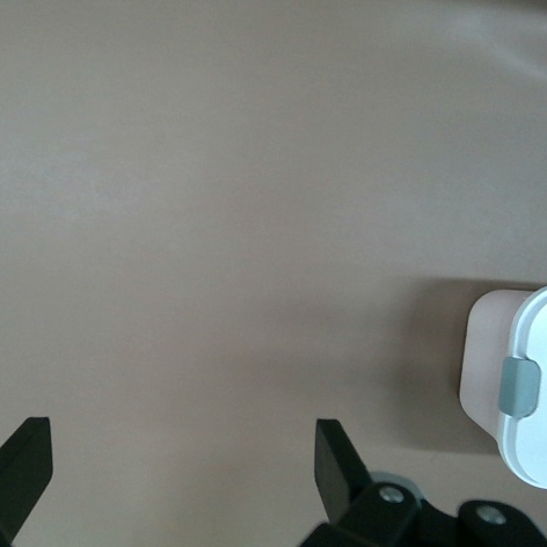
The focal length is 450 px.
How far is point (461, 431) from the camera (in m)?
0.66
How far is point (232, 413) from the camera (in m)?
0.65
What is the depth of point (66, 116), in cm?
61.8
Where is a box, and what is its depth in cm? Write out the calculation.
Pixel: (538, 385)
Opposite edges: (519, 291), (519, 476)
Size in pixels = 476 - 291 = 185 px
Real size: about 21.5 cm
Depth = focal length * real size / size in pixels = 450 * 21.5 / 185 = 52.3 cm
